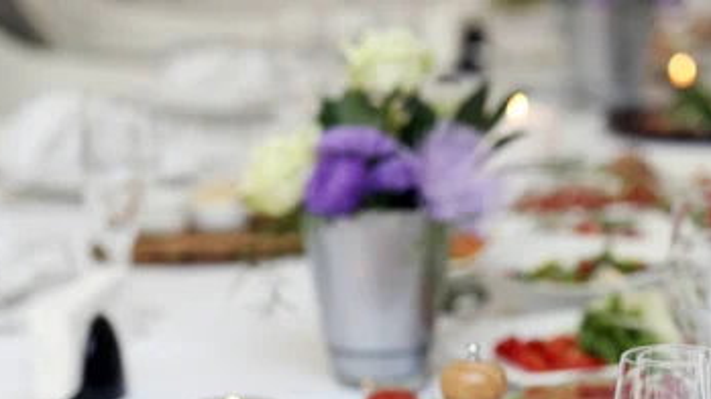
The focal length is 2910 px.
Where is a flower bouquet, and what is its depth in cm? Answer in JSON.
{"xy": [384, 200], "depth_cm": 251.5}
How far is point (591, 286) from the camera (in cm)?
292.7
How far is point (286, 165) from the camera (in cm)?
251.5
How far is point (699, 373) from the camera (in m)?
1.658
